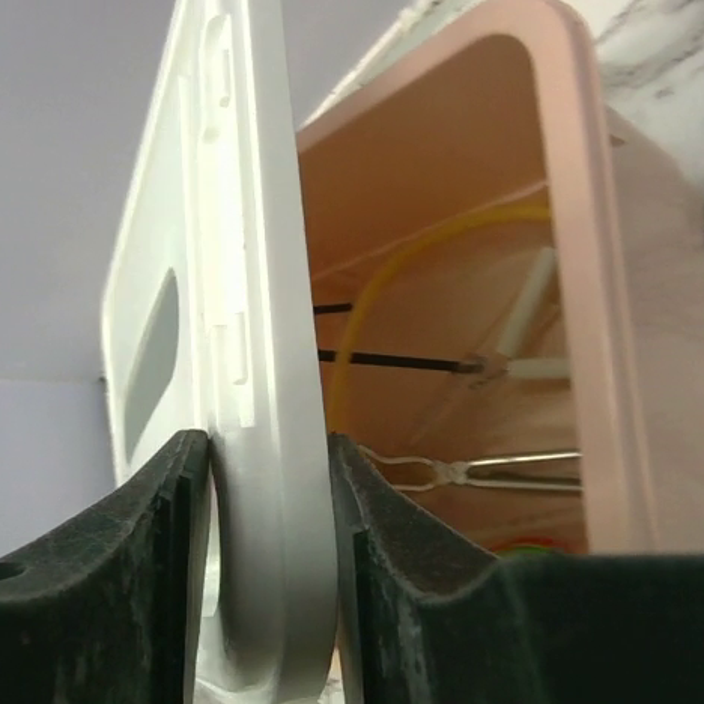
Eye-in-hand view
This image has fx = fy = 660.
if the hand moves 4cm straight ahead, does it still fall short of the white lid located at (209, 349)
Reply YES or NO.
NO
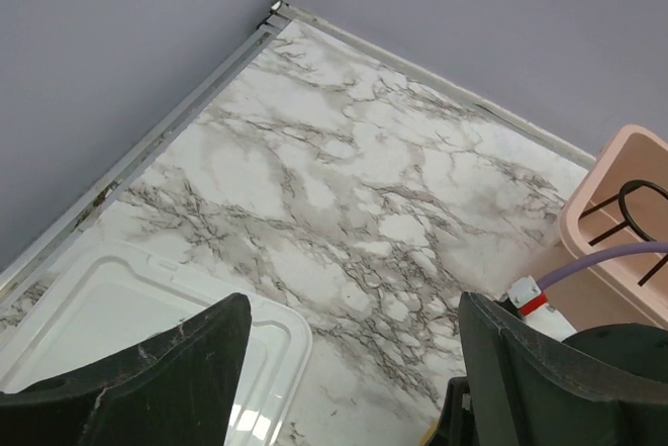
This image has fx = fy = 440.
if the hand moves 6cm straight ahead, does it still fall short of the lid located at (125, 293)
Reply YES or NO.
YES
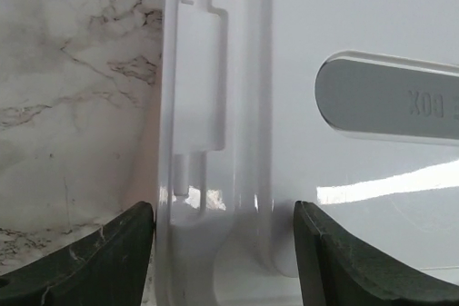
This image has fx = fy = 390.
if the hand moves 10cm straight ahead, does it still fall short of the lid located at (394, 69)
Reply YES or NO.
NO
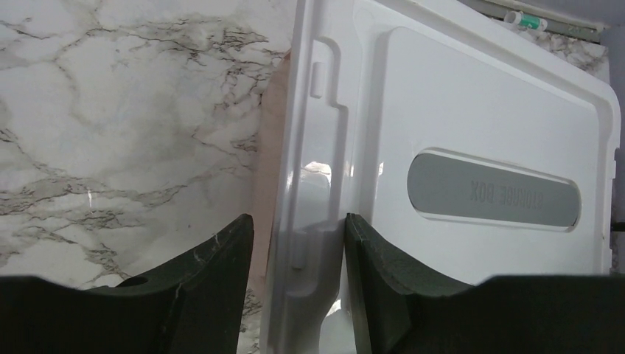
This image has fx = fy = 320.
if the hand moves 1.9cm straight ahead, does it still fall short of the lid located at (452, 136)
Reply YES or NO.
YES
